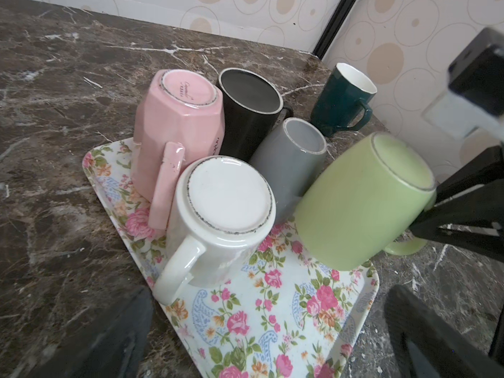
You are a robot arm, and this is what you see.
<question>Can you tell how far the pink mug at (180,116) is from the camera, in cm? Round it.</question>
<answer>19 centimetres</answer>
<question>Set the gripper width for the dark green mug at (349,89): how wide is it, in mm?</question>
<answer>97 millimetres</answer>
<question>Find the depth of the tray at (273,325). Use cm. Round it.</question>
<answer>22 centimetres</answer>
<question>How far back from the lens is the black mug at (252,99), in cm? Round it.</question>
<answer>26 centimetres</answer>
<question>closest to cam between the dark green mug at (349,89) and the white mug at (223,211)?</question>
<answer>The white mug</answer>
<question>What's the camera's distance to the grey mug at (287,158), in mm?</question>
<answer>235 millimetres</answer>
